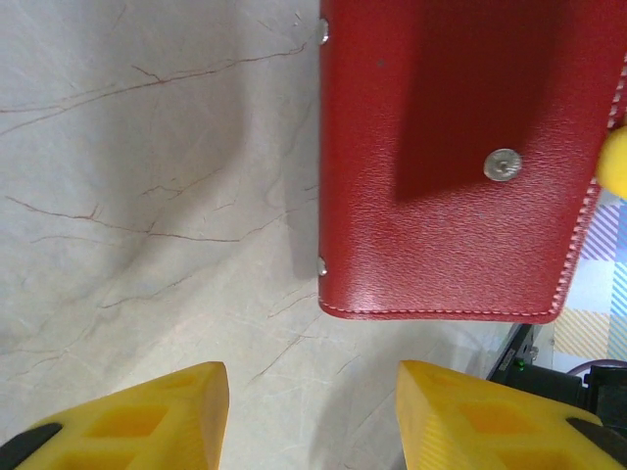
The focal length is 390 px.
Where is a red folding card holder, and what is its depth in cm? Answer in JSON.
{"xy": [438, 229], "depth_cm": 11.5}
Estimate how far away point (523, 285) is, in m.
0.119
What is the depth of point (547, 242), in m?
0.112
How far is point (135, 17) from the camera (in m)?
0.094
